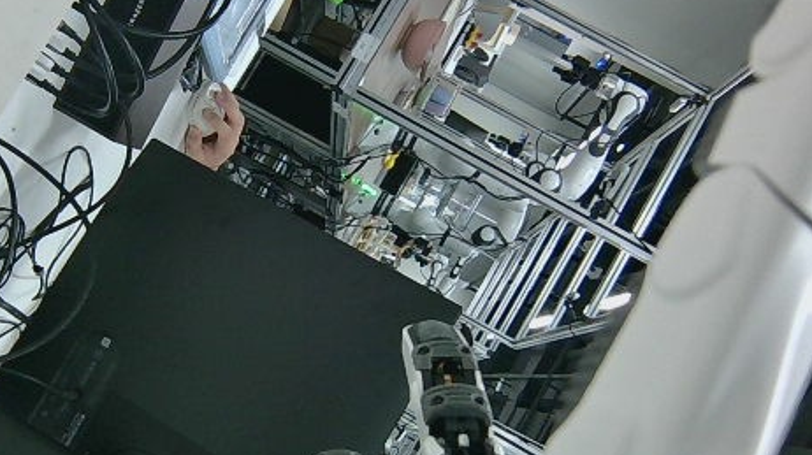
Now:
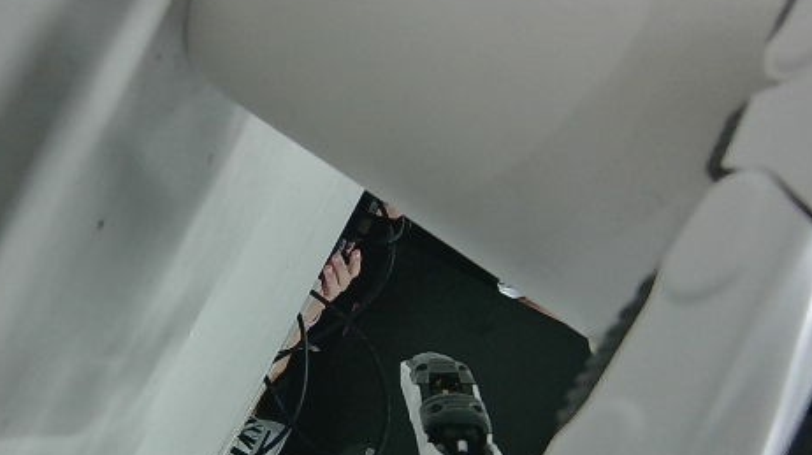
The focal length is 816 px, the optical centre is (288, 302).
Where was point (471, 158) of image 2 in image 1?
out of view
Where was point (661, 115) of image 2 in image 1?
out of view
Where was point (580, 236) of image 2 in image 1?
out of view
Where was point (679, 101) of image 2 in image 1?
out of view
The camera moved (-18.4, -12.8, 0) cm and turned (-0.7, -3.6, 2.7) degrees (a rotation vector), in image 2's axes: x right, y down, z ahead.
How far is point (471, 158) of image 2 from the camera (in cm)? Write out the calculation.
In image 1: out of view, so can't triangulate
Depth by eye ~ 12.5 cm
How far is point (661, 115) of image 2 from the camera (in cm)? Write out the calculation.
In image 1: out of view, so can't triangulate
Depth by eye ~ 10.9 cm
